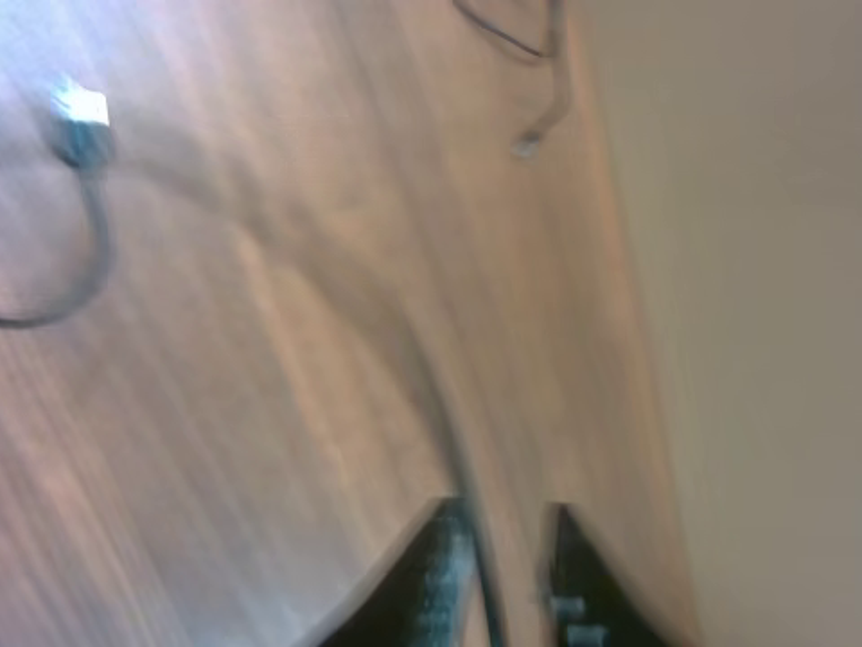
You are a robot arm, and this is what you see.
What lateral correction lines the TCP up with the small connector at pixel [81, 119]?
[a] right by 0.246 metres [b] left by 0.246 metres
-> b
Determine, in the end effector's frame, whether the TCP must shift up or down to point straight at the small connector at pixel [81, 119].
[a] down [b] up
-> b
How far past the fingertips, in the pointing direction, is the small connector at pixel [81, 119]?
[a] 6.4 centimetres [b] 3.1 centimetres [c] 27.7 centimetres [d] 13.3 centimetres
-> c
